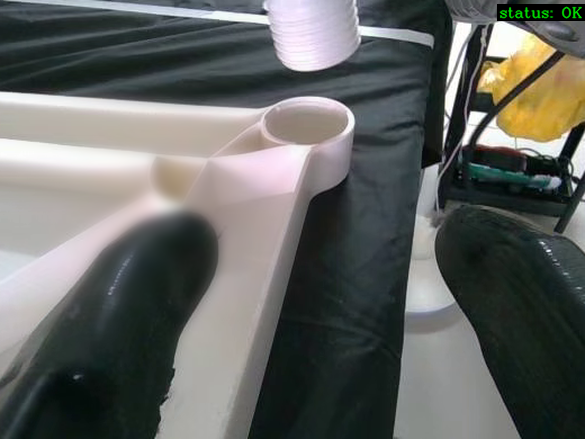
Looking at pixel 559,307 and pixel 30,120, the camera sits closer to pixel 559,307.
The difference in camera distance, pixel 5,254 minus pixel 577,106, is -69.4 centimeters.
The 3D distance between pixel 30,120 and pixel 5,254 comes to 15.5 centimeters.
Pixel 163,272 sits 7.6 centimeters from the camera.
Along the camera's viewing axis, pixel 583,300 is 6.4 centimeters out.
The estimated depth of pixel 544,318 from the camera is 6.7 centimeters.
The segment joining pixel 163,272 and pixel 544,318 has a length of 5.9 centimeters.
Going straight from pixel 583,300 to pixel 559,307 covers 0.3 centimeters.
